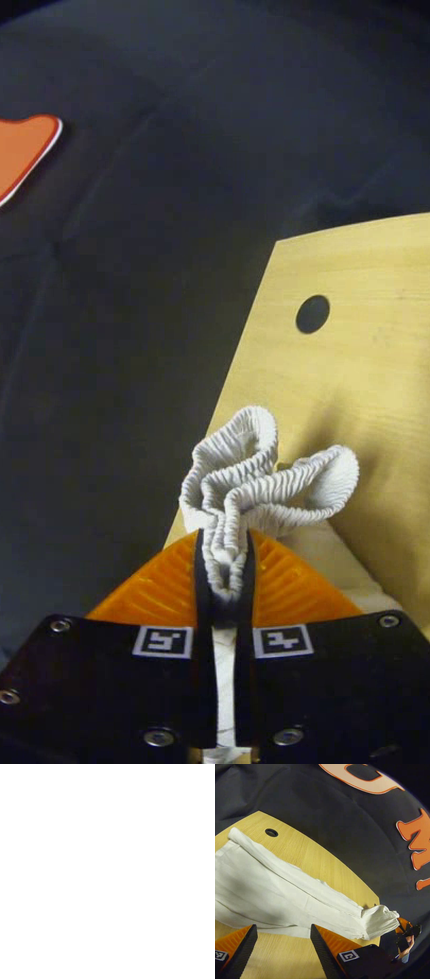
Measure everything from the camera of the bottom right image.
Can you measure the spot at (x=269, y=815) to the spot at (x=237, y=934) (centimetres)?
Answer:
around 57.4 centimetres
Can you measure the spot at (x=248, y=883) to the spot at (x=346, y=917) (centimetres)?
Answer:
around 39.0 centimetres
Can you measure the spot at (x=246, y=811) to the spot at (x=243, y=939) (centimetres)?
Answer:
around 54.0 centimetres
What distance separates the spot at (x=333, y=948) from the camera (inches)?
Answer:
around 3.2 inches
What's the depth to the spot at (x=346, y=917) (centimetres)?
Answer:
around 41.7 centimetres
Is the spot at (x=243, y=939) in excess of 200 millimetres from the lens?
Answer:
no
